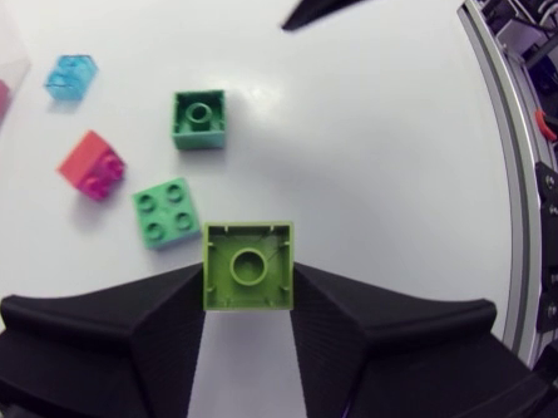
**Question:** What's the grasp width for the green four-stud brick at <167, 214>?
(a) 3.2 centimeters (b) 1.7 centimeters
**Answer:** (a) 3.2 centimeters

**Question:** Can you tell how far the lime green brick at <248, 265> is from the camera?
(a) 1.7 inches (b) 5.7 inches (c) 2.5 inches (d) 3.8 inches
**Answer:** (d) 3.8 inches

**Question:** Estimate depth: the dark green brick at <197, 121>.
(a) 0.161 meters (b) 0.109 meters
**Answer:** (a) 0.161 meters

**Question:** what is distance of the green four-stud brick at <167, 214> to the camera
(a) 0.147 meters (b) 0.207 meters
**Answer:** (a) 0.147 meters

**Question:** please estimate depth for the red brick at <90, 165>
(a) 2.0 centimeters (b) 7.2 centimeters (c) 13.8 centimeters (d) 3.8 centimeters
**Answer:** (c) 13.8 centimeters

